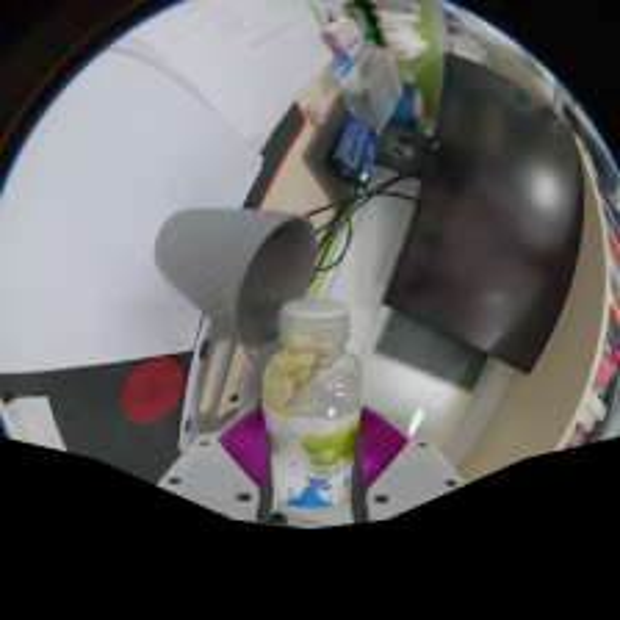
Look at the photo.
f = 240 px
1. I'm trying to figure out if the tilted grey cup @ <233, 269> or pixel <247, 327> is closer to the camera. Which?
Pretty sure it's the tilted grey cup @ <233, 269>.
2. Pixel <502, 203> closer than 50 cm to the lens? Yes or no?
yes
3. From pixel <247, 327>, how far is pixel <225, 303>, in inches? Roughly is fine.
Around 2 in.
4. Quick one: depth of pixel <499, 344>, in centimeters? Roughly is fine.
The camera is 30 cm from pixel <499, 344>.
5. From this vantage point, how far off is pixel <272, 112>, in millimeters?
That's 178 mm.
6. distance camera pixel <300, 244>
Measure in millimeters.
I'd estimate 161 mm.
